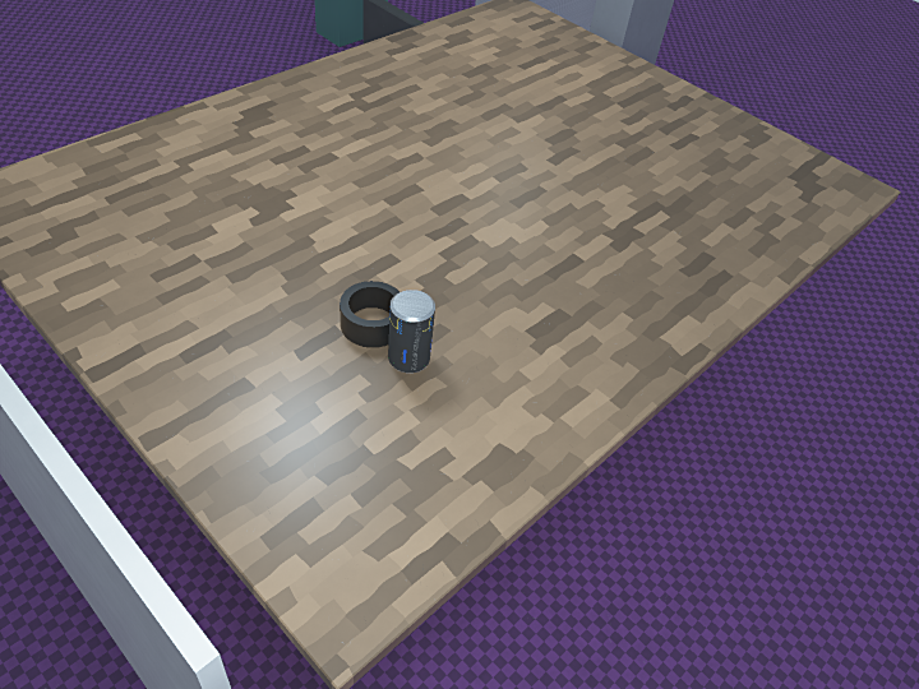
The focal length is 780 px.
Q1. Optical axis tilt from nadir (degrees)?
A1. 43

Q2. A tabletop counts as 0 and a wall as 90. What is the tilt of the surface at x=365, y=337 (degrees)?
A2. 90

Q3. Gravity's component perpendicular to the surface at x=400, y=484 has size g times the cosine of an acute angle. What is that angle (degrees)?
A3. 0

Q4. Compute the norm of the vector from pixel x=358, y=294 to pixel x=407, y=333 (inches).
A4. 6.4

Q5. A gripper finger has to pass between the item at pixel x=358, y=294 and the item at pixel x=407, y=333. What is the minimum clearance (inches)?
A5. 0.4

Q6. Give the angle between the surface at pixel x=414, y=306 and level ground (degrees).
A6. 0

